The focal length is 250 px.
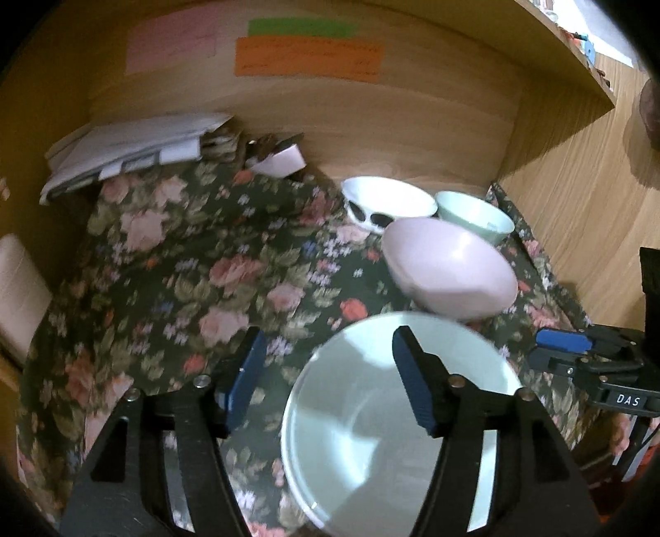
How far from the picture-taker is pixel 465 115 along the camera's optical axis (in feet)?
1.132

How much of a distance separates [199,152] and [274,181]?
100 millimetres

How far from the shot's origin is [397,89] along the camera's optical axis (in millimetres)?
310

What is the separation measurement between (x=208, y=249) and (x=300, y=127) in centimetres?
22.1

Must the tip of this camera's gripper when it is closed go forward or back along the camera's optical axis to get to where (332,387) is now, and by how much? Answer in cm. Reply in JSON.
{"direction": "forward", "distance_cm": 3.7}

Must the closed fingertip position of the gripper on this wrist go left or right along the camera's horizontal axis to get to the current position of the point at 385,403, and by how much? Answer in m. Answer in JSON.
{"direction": "right", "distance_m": 0.046}

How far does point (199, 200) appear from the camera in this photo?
0.790 feet

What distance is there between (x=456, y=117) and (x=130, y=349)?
56.3 cm

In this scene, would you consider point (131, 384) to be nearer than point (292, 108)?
Yes

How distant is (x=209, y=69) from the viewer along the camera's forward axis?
240mm

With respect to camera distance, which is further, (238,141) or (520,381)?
(238,141)

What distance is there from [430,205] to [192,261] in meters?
0.341

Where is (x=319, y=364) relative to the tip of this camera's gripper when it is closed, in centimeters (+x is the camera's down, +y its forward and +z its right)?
(3.4, 3.9, -0.6)

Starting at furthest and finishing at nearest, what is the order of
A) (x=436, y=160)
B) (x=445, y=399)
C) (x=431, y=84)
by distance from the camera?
(x=436, y=160) > (x=431, y=84) > (x=445, y=399)

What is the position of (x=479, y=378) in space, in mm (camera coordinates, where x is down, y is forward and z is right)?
(96, 175, 130)

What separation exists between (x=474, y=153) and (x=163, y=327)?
1.860 ft

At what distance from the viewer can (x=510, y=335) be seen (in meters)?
0.232

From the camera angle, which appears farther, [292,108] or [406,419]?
[292,108]

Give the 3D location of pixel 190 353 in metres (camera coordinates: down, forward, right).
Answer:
(0.076, 0.190, -0.122)

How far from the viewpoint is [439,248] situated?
0.983 feet

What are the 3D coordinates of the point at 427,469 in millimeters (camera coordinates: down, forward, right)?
(151, 133, 74)

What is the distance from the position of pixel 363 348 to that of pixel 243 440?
4.62 inches

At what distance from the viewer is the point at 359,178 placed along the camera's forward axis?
39.4 centimetres

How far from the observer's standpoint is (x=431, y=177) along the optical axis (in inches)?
17.07

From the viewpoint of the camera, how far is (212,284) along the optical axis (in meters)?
0.252

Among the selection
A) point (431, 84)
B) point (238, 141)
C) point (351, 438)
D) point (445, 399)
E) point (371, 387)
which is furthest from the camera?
point (431, 84)

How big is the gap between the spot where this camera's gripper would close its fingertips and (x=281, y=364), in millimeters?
89
